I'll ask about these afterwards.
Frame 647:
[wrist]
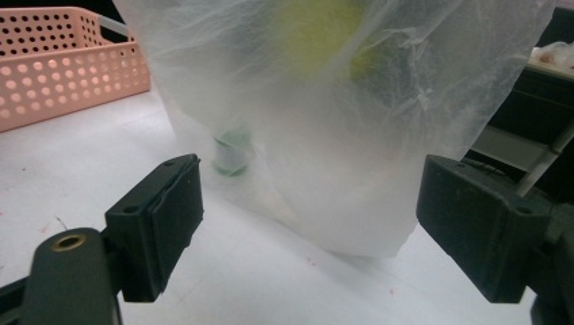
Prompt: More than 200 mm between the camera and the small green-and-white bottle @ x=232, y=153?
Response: yes

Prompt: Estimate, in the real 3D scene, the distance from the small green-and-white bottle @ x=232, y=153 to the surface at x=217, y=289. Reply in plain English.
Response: A string stretched from the small green-and-white bottle @ x=232, y=153 to the surface at x=217, y=289 would measure 131 mm.

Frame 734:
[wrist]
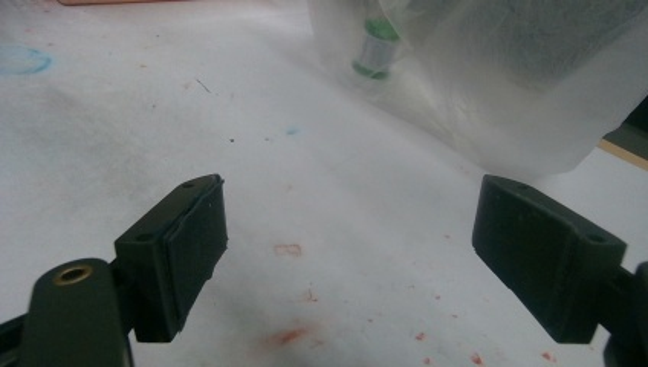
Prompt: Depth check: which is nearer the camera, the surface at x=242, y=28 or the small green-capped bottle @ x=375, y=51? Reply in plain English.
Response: Of the surface at x=242, y=28 and the small green-capped bottle @ x=375, y=51, the lower depth value goes to the small green-capped bottle @ x=375, y=51.

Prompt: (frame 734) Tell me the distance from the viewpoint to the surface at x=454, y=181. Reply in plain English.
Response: The surface at x=454, y=181 sits 257 mm from the camera.

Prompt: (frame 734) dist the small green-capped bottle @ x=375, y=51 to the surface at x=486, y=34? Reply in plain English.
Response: The 3D distance between the small green-capped bottle @ x=375, y=51 and the surface at x=486, y=34 comes to 105 mm.

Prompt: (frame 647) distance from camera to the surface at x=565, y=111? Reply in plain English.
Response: The surface at x=565, y=111 has a depth from the camera of 1243 mm.

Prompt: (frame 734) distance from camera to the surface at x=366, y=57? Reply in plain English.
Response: The surface at x=366, y=57 has a depth from the camera of 314 mm.

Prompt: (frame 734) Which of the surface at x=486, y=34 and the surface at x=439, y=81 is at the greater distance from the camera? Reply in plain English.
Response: Measured from the camera, the farther of the surface at x=486, y=34 and the surface at x=439, y=81 is the surface at x=439, y=81.

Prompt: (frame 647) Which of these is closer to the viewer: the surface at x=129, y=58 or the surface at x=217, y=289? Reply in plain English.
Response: Of the two, the surface at x=129, y=58 and the surface at x=217, y=289, the one nearest the camera is the surface at x=217, y=289.

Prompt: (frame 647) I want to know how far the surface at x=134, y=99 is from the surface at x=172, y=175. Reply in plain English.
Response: A string stretched from the surface at x=134, y=99 to the surface at x=172, y=175 would measure 433 mm.

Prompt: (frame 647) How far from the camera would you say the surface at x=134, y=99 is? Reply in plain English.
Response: From where the picture was taken, the surface at x=134, y=99 is about 454 mm away.

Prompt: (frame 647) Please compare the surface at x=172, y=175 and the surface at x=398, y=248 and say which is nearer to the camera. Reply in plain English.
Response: Between the surface at x=172, y=175 and the surface at x=398, y=248, the one that comes first in depth is the surface at x=172, y=175.

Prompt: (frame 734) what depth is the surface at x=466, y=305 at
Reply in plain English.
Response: The camera is separated from the surface at x=466, y=305 by 178 mm.

